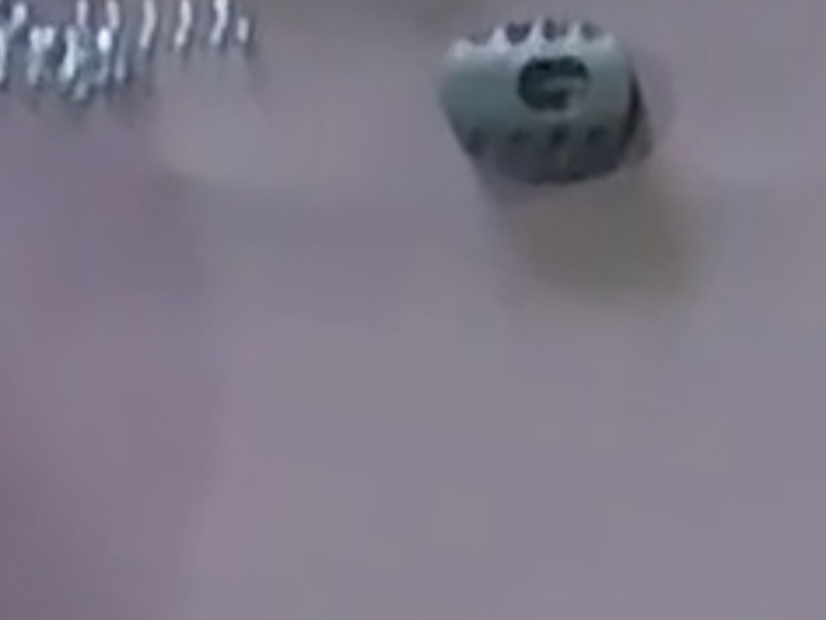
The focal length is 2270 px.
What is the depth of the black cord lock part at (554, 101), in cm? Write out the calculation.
Endpoints: (439, 101), (645, 101)
Actual size: about 2.4 cm
Apparent size = 645 - 439 = 206 px
Distance from the camera = focal length * actual size / apparent size = 2270 * 2.4 / 206 = 26.4 cm
